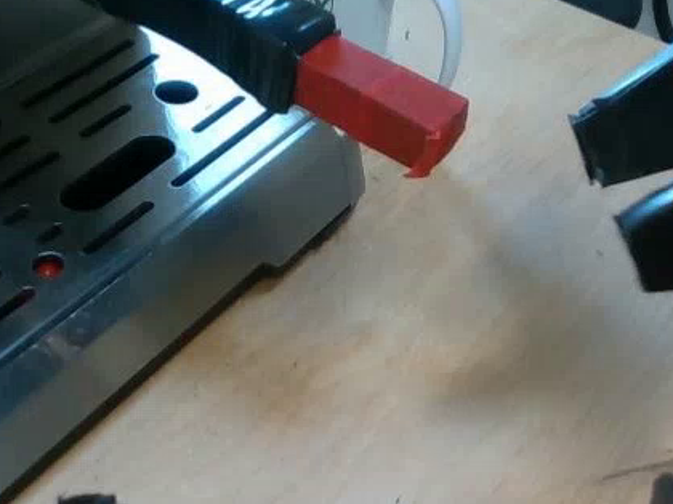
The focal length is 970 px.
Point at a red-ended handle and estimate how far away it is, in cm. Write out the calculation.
Location: (372, 95)
Endpoints: (301, 56), (453, 146)
Apparent span = sqrt((453 - 301)^2 + (146 - 56)^2) = 177 px
True span: about 4.9 cm
Depth = focal length * true span / apparent span = 970 * 4.9 / 177 = 26.9 cm
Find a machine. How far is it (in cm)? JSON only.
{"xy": [74, 255], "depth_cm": 35.0}
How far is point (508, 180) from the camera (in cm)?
50.4
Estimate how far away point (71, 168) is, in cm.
38.2
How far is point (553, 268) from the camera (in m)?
0.463
